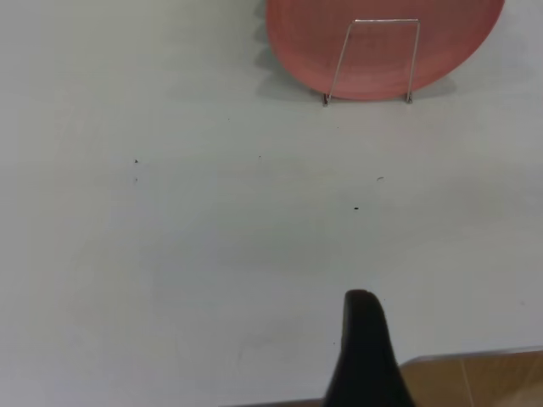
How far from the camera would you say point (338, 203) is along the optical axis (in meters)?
0.477

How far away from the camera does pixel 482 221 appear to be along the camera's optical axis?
465 mm

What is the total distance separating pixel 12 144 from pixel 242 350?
307mm

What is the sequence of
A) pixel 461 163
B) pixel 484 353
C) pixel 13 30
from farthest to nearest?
1. pixel 13 30
2. pixel 461 163
3. pixel 484 353

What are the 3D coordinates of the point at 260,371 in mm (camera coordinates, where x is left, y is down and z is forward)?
(14, 128, 411)

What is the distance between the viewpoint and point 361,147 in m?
0.504

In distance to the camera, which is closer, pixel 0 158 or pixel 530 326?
pixel 530 326

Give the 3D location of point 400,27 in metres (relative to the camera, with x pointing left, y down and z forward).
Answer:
(-0.118, -0.174, 0.500)

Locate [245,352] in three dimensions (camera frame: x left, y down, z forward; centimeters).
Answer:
(2.5, 11.5, 41.8)

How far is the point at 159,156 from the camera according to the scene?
505mm

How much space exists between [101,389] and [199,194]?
0.184 metres

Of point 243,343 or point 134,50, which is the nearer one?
point 243,343

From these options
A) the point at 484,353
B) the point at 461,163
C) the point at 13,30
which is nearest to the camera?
the point at 484,353

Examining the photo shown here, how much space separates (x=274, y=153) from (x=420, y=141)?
5.59 inches

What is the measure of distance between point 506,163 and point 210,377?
1.085 feet

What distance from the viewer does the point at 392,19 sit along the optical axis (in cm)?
49.2

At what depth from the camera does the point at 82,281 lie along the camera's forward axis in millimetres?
449

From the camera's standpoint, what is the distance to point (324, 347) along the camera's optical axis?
418 mm

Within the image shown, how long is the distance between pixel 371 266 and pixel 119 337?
0.715 feet

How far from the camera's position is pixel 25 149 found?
511mm

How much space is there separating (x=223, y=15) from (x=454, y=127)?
28.1 centimetres

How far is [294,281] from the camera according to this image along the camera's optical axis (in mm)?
444

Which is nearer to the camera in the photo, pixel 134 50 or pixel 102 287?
pixel 102 287
